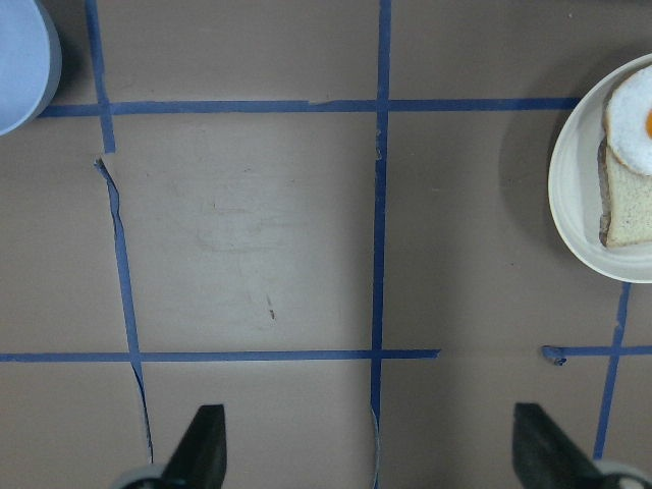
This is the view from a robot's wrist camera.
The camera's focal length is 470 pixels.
1. I'd like the distance from the camera to the egg.
Looks like 0.382 metres.
2. quick one: wrist camera frame, up or down for the fingers to point at the plate near (x=574, y=182)
Up, in its own frame.
3. Calculate the end-effector-frame translation, excluding approach, that aligns the gripper with the egg.
Shift it 0.229 metres to the right and 0.140 metres up.
4. How far must I translate sideways so my jaws align with the plate near (x=574, y=182)?
Roughly 0.201 metres to the right for the plate near (x=574, y=182).
5. Along the gripper's pointing direction, how far is the fingertip plane from the plate near (x=574, y=182)?
About 0.268 metres, forward only.
